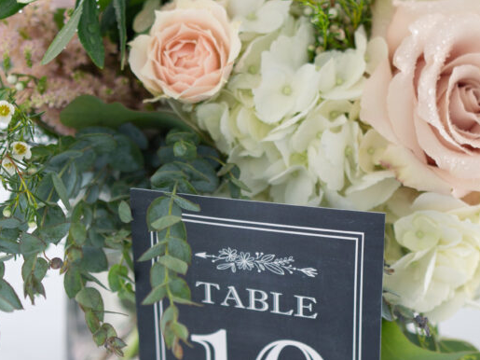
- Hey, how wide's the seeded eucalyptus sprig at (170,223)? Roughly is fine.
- Somewhere near 4 cm.
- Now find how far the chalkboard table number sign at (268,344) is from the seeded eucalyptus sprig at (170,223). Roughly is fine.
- About 8 cm apart.
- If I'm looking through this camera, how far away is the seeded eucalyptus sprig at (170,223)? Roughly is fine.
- Looks like 39 cm.
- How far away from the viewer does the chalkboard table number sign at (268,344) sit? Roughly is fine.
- 43 cm.
